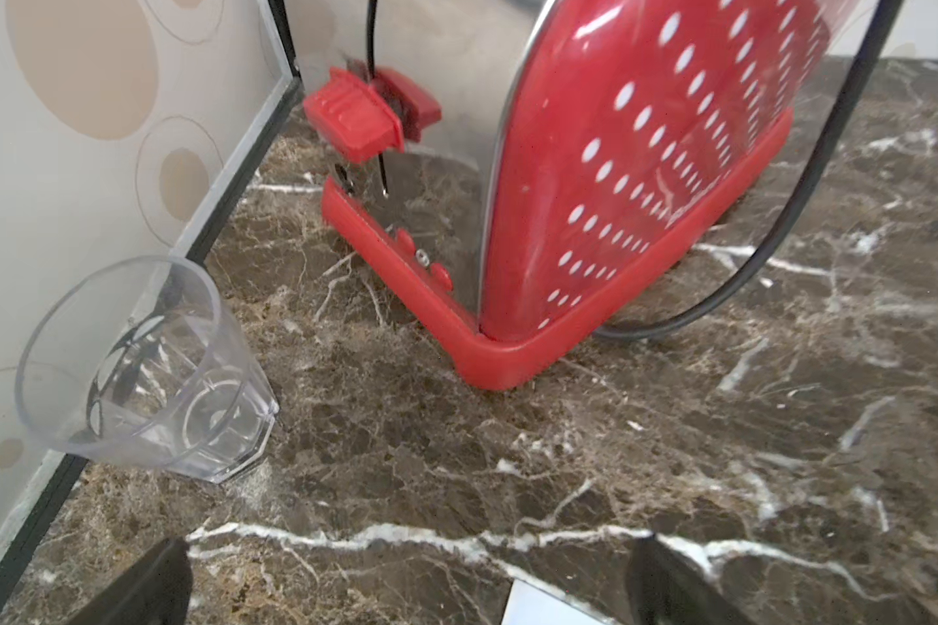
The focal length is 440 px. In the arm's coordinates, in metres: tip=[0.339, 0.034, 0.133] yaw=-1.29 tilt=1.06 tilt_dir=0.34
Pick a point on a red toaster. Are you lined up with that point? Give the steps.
Red toaster: at (634, 147)
Spot straight below the gripper: (439, 596)
Offset right in the image ≈ 0.074 m
Offset up in the image ≈ 0.108 m
Image right, in the arm's axes = (cos(yaw), sin(yaw)) = (cos(-1.29), sin(-1.29)) = (0.277, -0.961)
Image up, in the arm's axes = (-sin(yaw), cos(yaw)) = (0.961, 0.277)
Move = offset right × image right + offset up × image up = 0.074 × (0.277, -0.961) + 0.108 × (0.961, 0.277) = (0.124, -0.041) m
New position = tip + move = (0.339, 0.034) + (0.124, -0.041) = (0.463, -0.007) m
Length of the move = √(0.124² + (-0.041)²) = 0.131 m
Lined up (within 0.02 m)? 0.131 ≥ 0.02, so no
